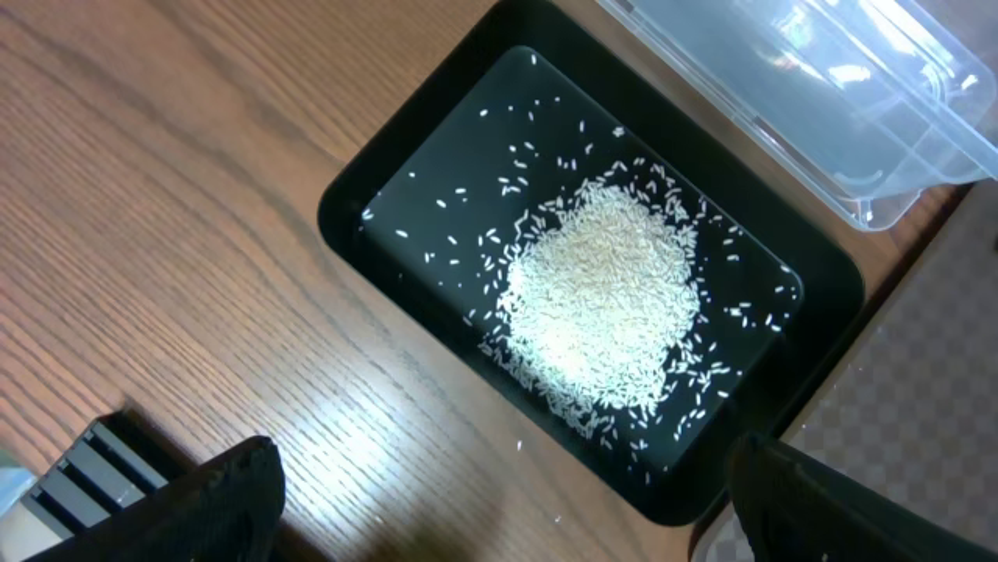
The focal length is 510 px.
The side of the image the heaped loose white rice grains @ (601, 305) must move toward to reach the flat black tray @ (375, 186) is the left.
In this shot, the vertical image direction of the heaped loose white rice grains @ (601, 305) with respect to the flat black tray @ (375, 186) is down.
